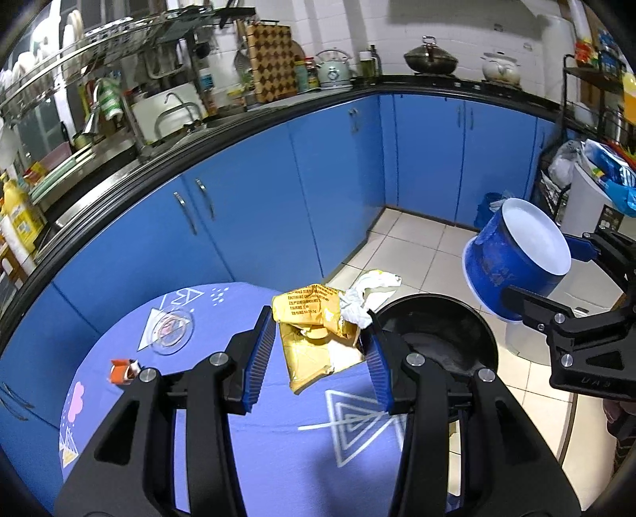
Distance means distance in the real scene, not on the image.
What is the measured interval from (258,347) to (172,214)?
19.51 inches

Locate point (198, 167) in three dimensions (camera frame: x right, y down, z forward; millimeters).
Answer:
(-271, -201, 488)

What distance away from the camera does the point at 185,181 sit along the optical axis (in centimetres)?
47.2

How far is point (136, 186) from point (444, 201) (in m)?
1.397

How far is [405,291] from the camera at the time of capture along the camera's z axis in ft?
3.393

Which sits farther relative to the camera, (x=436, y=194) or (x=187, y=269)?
(x=436, y=194)

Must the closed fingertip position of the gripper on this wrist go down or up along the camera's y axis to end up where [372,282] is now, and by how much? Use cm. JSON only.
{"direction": "up", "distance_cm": 2.4}

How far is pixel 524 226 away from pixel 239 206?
62.0cm

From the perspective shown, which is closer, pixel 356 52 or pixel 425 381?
pixel 425 381

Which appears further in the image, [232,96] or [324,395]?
[232,96]

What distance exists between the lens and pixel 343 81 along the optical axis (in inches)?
45.63

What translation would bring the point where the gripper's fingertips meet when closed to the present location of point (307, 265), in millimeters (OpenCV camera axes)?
(-39, 5, 844)

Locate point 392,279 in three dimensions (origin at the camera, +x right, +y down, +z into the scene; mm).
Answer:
(32, 10, 101)

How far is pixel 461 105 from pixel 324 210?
838mm

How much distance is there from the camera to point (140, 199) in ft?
1.298

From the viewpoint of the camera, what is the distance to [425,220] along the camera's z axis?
1391mm

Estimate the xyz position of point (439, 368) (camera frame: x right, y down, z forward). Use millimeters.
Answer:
(40, 37, 68)

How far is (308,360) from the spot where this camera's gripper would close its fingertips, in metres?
0.033

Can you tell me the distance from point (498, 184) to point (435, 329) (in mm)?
1019

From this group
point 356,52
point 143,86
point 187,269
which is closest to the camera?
point 187,269

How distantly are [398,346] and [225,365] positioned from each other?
6.1 cm

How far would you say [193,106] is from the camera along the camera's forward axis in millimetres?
777

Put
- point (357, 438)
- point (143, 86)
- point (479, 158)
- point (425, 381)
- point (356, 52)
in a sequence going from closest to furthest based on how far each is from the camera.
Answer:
point (425, 381) < point (357, 438) < point (143, 86) < point (479, 158) < point (356, 52)

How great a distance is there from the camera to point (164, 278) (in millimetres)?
485

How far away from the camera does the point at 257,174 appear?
2.097 ft

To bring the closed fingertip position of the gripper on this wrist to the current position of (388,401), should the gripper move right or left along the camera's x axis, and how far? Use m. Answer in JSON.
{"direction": "right", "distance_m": 0.022}

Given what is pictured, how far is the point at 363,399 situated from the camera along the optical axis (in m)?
0.216
